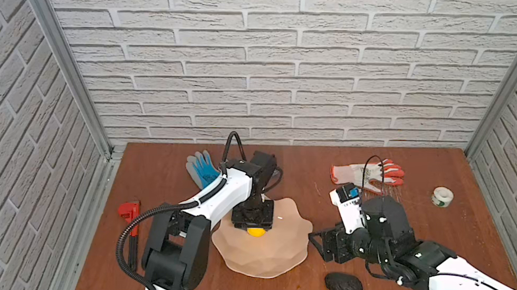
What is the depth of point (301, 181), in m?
1.17
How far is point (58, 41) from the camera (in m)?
0.96
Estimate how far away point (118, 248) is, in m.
0.55
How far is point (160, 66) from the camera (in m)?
1.05
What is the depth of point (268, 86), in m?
1.10
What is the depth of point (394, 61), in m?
1.05
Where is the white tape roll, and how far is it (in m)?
(441, 196), 1.101 m
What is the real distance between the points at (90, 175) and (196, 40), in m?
0.54
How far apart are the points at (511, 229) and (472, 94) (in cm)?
40.9
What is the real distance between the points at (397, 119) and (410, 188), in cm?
22.5
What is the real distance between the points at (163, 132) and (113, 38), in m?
0.33
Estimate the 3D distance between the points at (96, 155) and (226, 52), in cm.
55.7
